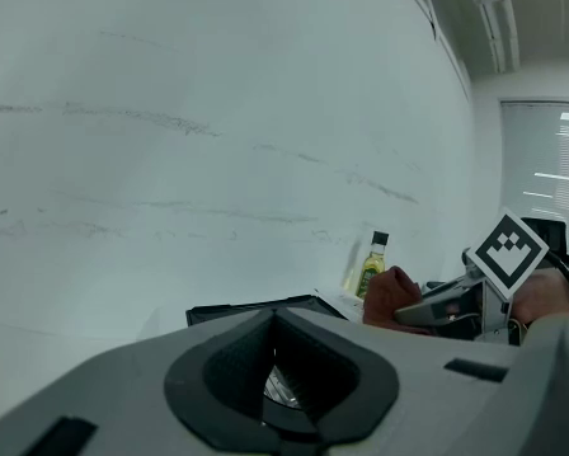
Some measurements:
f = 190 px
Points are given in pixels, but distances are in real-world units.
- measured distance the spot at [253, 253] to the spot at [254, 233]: 1.3 inches
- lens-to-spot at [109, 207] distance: 7.0 inches
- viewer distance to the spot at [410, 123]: 19.9 inches
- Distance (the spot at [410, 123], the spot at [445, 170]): 18.8 inches
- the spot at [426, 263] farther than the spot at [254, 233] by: 20.4 inches
